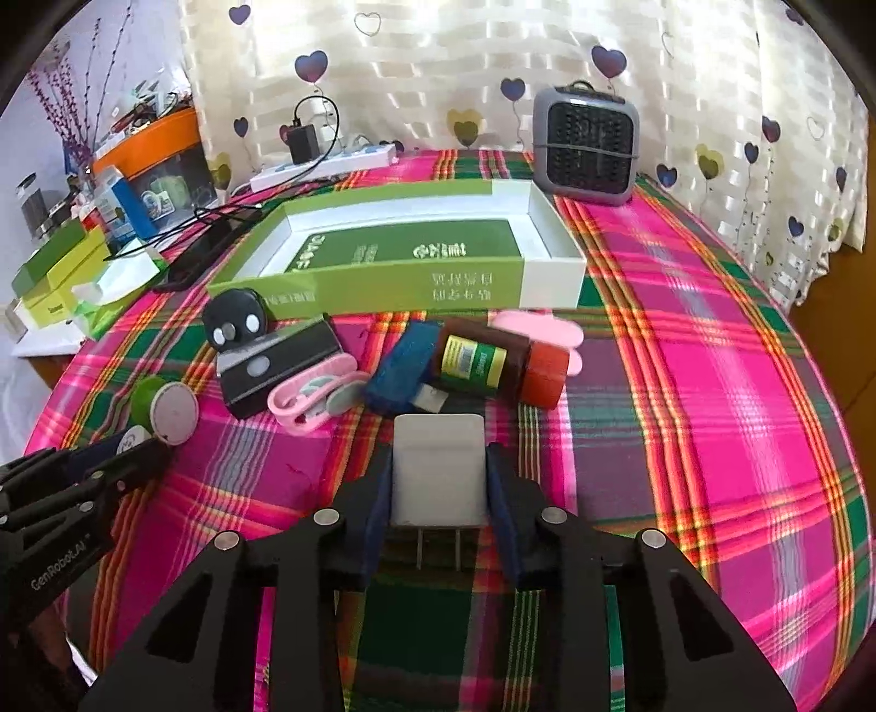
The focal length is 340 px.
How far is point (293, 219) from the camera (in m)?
0.290
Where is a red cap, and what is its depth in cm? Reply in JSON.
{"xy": [546, 375], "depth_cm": 13.0}
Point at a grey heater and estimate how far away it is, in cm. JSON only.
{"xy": [585, 145], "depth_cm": 26.5}
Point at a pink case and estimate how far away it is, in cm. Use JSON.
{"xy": [312, 397], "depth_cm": 14.0}
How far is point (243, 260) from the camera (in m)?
0.224
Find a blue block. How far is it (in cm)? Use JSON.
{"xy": [403, 367], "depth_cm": 15.3}
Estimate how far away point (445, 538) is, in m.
0.113
